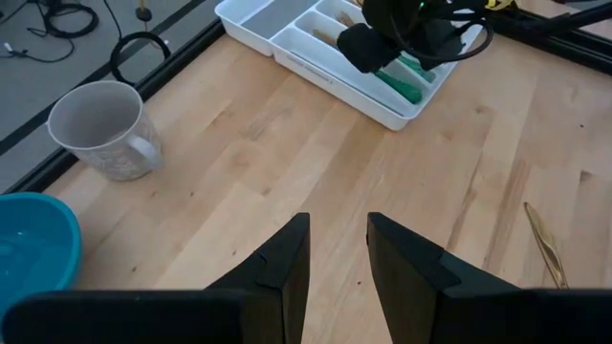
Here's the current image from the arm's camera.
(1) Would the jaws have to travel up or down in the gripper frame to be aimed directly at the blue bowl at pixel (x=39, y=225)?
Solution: To aim directly at the blue bowl at pixel (x=39, y=225), the end effector must shift, in its own frame, down.
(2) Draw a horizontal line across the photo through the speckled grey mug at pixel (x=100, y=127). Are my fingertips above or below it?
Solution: In the photo, the fingertips are below the speckled grey mug at pixel (x=100, y=127).
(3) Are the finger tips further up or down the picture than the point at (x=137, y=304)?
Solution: In the picture, the finger tips appear further up.
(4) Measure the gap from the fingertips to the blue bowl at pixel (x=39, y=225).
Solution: Around 396 mm to the blue bowl at pixel (x=39, y=225).
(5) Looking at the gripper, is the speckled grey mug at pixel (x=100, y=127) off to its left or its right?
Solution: That's left.
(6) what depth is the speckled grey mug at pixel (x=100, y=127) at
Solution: It's roughly 411 mm from the lens.
